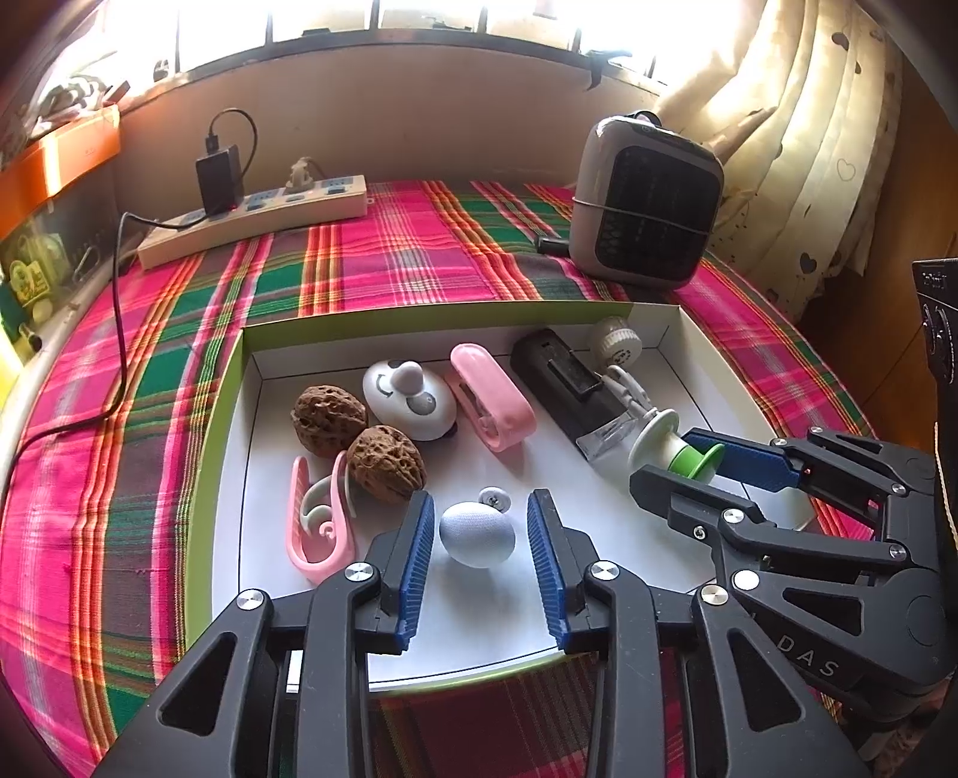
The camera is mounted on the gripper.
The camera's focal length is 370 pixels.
farther target (the white round toy, the pink hook) ... the white round toy
the pale egg distance to camera ... 10.8 centimeters
length (the pink clip) ... 4.8 centimeters
